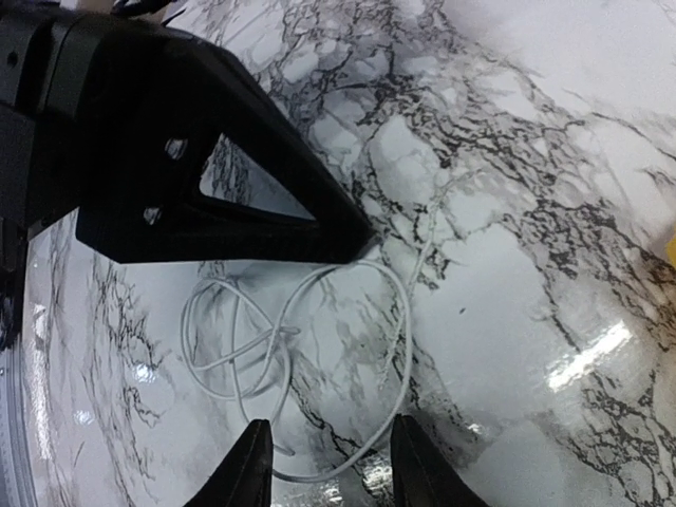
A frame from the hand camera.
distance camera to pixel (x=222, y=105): 83 millimetres
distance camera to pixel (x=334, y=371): 113 millimetres
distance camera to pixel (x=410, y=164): 124 millimetres
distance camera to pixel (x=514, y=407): 84 millimetres
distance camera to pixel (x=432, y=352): 100 millimetres
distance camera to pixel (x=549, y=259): 92 millimetres
